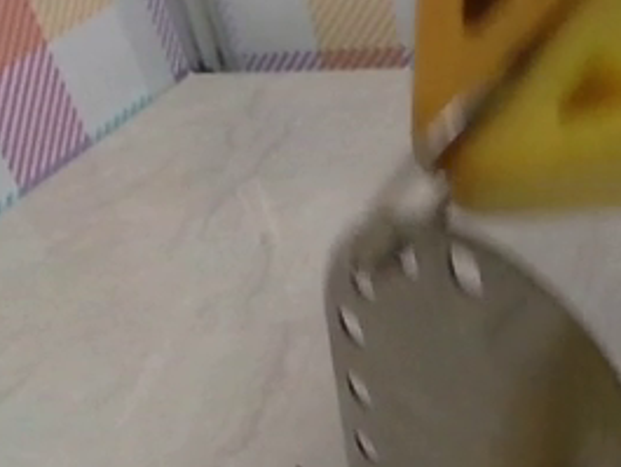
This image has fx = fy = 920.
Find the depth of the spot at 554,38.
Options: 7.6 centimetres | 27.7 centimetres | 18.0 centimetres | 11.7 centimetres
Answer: 7.6 centimetres
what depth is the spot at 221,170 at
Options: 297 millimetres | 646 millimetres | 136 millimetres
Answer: 646 millimetres
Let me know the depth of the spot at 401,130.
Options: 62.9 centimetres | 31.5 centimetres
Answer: 62.9 centimetres
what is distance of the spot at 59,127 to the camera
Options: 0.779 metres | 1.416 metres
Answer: 0.779 metres
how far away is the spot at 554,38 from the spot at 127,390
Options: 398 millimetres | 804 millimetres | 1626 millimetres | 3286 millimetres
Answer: 398 millimetres
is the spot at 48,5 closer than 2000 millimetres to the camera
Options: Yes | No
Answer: Yes
